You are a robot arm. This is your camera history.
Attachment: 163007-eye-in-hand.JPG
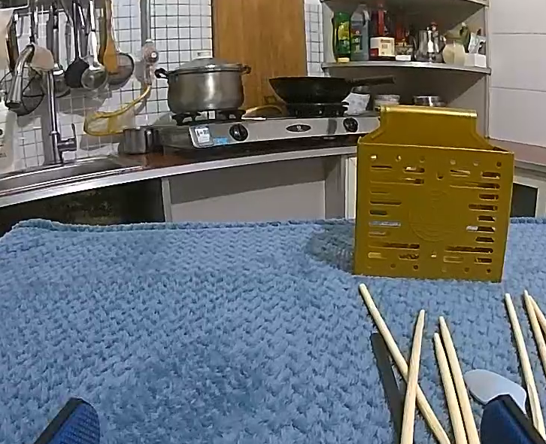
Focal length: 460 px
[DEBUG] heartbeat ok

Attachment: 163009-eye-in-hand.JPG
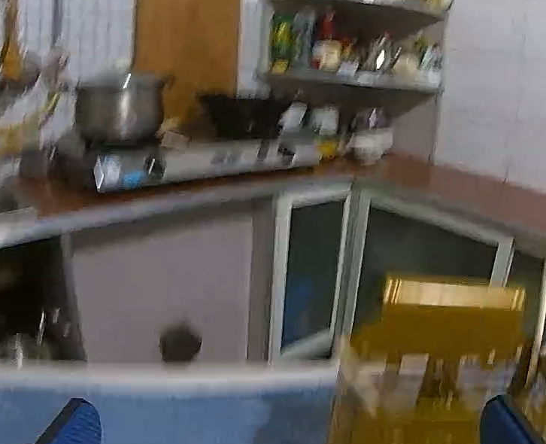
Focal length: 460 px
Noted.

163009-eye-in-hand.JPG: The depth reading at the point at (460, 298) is 0.29 m.
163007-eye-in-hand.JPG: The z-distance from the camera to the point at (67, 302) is 0.40 m.
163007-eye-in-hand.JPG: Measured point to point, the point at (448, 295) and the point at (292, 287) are 0.14 m apart.
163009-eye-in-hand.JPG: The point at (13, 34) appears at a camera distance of 1.12 m.
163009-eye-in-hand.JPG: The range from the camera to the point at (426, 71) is 1.71 m.
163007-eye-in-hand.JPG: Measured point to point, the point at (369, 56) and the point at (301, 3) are 0.38 m apart.
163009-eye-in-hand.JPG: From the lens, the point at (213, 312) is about 1.31 m away.
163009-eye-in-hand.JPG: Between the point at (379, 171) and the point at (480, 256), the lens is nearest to the point at (480, 256).
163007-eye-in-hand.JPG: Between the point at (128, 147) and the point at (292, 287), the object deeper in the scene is the point at (128, 147).
